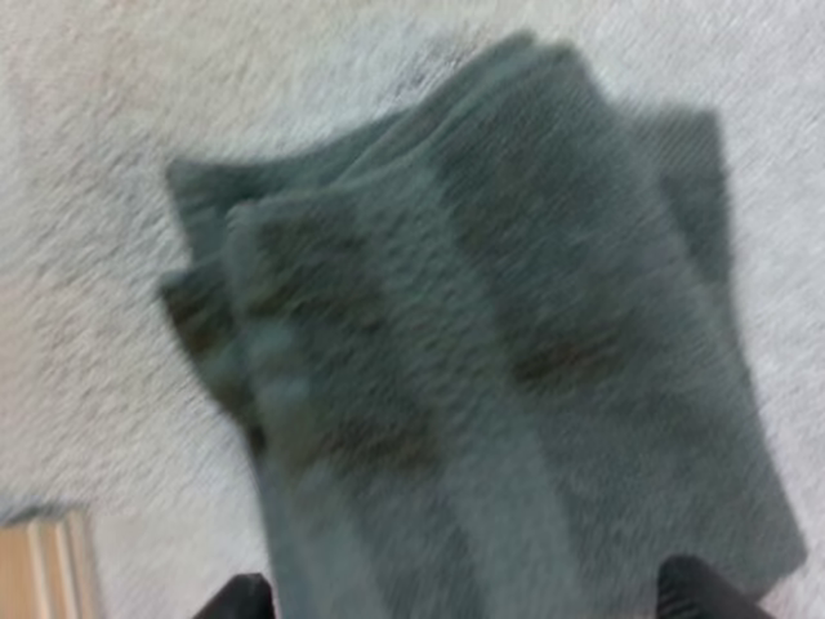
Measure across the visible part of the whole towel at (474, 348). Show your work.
Real size: about 16.1 cm
Opposite edges: (224, 401), (728, 296)
Size in the image = sqrt((728 - 224)^2 + (401 - 296)^2) = 515 px
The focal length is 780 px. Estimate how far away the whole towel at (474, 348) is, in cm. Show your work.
Distance = focal length * real size / size in the image = 780 * 16.1 / 515 = 24.4 cm
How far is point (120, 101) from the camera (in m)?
0.242
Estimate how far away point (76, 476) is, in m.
0.257
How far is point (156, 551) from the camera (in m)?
0.260
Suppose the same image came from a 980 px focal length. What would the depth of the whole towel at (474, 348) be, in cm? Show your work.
Distance = focal length * real size / size in the image = 980 * 16.1 / 515 = 30.6 cm
